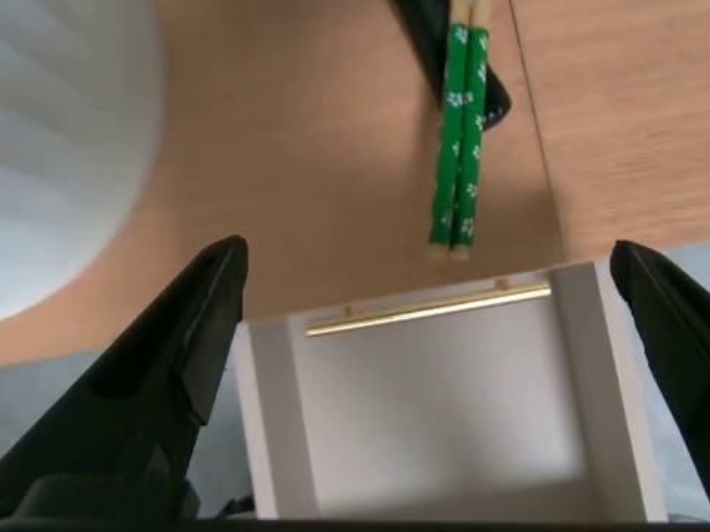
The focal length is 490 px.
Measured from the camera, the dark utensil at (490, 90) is seventeen centimetres away.
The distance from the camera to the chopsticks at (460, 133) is seventeen centimetres.
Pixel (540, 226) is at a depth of seventeen centimetres.
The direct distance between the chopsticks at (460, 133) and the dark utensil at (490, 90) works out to two centimetres.
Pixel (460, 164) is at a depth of seventeen centimetres.
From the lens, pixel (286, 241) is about nineteen centimetres away.
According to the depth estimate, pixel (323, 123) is nineteen centimetres from the camera.
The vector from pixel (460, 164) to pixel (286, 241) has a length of seven centimetres.
